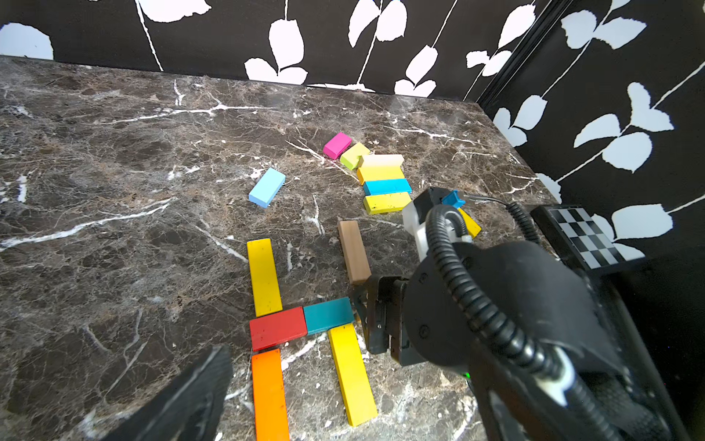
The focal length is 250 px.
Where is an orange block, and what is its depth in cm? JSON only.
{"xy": [268, 379], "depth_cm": 25.1}
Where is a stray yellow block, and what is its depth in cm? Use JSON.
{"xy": [361, 408], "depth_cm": 26.1}
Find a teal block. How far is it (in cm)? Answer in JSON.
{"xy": [326, 316], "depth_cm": 30.0}
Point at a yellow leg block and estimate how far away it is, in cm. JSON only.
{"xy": [390, 203], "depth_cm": 43.1}
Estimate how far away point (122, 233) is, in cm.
29.6
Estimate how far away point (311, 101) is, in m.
0.545
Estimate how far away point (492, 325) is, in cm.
8.3
